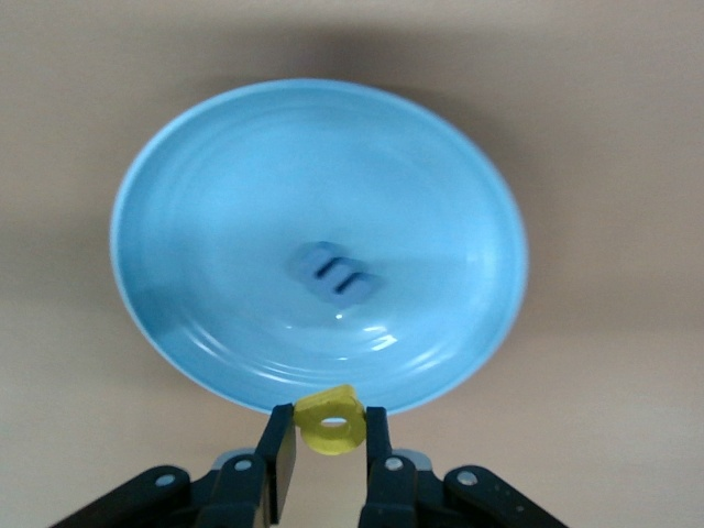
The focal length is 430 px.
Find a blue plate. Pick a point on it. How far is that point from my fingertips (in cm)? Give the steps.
Where the fingertips would meet: pixel (328, 430), depth ≈ 16.4 cm
Blue plate: pixel (314, 237), depth ≈ 21.5 cm
Forward = object depth - fingertip depth = 21.5 - 16.4 = 5.1 cm
Right of the fingertips ≈ -1.0 cm
Down from the fingertips ≈ -7.8 cm
Total distance = sqrt(forward^2 + right^2 + down^2) = sqrt(5.1^2 + (-1.0)^2 + (-7.8)^2) = 9.4 cm
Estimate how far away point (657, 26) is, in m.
0.167
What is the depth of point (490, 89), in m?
0.181
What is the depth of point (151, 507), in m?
0.099
